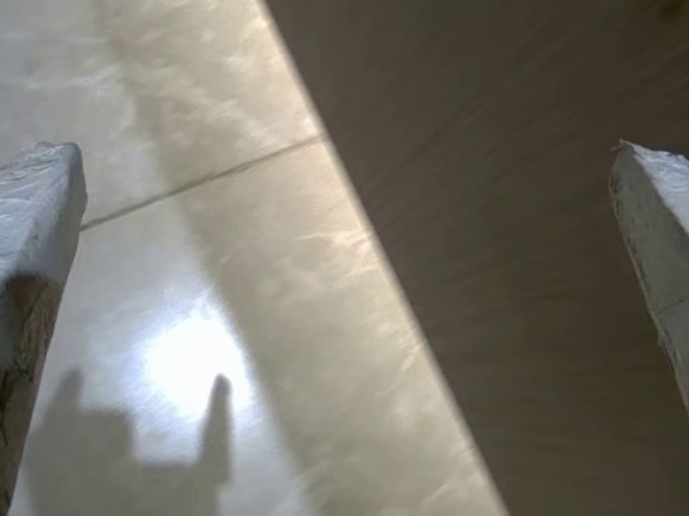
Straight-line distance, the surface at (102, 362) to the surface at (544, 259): 15.7 in.
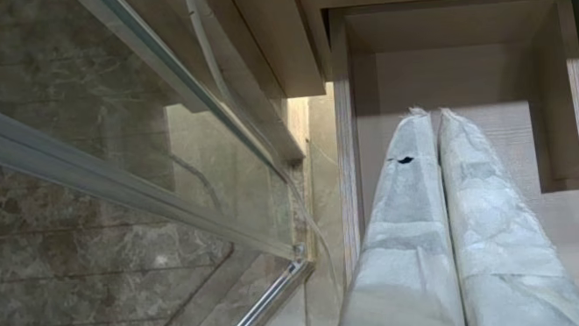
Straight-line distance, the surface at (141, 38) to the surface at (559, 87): 18.2 in.
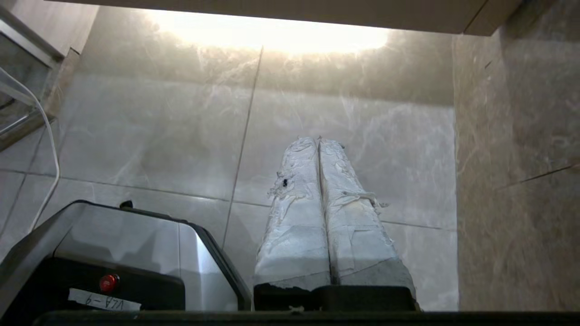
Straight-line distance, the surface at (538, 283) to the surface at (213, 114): 31.0 in.
